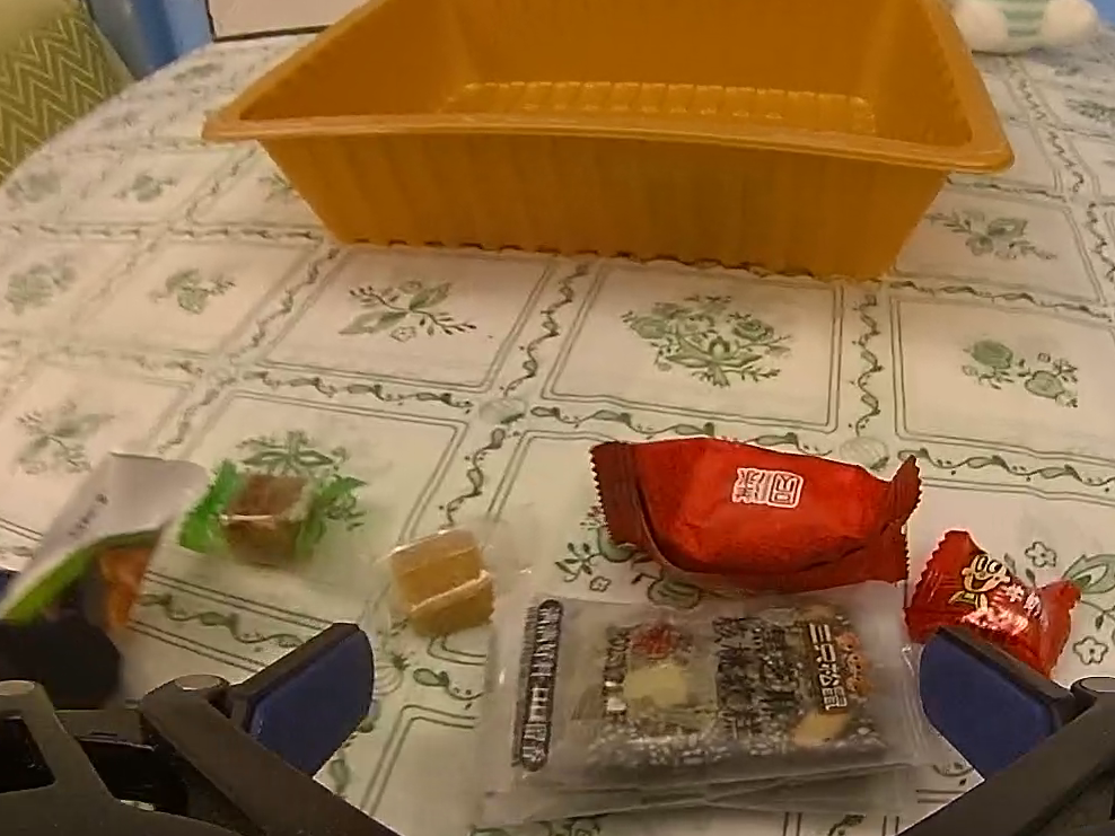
1. If this photo were mirrored by mistake, on which side of the tan cube sweet would the small red candy @ x=989, y=598 appear, left or right?
left
2. In a swap of the tan cube sweet and the red wrapped snack, is the red wrapped snack's trip across the image toward the right or left?
left
3. Along the camera's left-right direction, which way would the small red candy @ x=989, y=598 have to move to get closer to the green-wrapped candy @ x=270, y=512: right or left?
left
